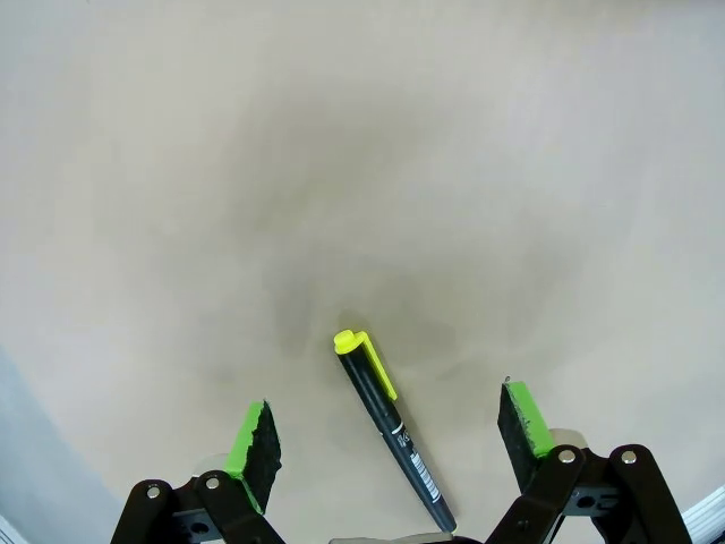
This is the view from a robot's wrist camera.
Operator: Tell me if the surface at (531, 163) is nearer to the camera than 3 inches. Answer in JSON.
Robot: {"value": false}
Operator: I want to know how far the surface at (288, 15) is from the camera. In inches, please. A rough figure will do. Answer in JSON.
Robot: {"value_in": 5}
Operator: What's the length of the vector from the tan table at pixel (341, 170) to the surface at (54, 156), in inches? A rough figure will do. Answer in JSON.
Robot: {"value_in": 5}
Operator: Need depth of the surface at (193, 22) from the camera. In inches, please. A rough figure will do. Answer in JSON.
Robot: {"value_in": 5}
